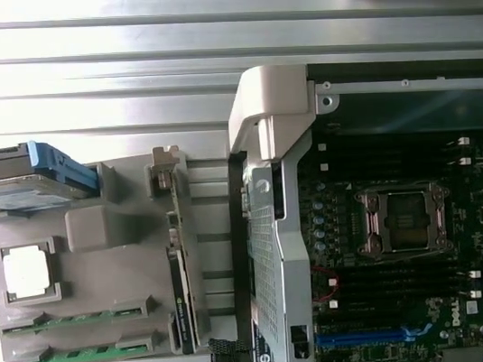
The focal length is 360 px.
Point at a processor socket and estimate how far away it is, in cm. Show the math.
Pixel: (404, 214)
Edges: (365, 225), (444, 217)
Span in pixels = √((444 - 365)² + (225 - 217)²) = 79 px
Actual span ≈ 8.5 cm
Distance from the camera = focal length · actual span / span in pixels = 360 · 8.5 / 79 = 38.7 cm
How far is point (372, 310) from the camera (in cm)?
36.4
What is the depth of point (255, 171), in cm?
22.9
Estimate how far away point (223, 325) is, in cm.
37.6
